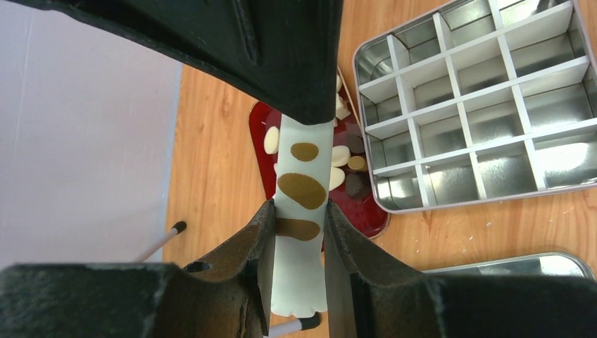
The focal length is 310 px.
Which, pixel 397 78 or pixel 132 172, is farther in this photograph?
pixel 132 172

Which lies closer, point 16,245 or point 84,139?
point 16,245

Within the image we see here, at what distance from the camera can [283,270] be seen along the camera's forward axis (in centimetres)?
13.7

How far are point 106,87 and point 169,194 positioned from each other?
8.79 inches

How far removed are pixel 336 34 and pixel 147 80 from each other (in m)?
0.594

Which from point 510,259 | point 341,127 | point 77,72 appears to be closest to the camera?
point 510,259

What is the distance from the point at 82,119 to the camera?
0.496 meters

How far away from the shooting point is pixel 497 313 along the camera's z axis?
0.104 feet

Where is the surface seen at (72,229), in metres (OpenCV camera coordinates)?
(-0.383, 0.094, 0.496)

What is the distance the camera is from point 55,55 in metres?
0.461

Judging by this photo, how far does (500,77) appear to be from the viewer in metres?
0.286

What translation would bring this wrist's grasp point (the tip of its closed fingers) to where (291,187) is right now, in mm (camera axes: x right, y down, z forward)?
(-4, -11, -16)

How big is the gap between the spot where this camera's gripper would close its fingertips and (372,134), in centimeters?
19.9

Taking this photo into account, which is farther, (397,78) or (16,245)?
(16,245)

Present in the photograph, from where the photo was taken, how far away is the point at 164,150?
2.018 feet

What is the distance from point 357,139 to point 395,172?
0.232 feet

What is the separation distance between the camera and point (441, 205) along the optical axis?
0.267 meters

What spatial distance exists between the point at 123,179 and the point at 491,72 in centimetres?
58.7

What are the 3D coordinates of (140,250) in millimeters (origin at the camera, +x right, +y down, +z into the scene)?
(-319, 152, 588)

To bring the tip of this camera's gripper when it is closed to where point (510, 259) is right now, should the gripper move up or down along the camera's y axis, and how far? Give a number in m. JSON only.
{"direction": "down", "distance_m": 0.063}

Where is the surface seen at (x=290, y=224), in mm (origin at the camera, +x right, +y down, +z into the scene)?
(-6, 23, 137)

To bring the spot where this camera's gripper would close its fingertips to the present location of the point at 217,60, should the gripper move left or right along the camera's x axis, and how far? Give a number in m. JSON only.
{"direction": "left", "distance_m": 0.023}

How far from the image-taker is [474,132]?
0.973 feet

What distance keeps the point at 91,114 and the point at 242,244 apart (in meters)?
0.549

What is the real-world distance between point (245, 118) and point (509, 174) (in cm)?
37.3

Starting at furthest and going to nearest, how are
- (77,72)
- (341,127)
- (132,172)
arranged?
(132,172), (77,72), (341,127)

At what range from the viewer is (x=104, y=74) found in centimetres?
51.7
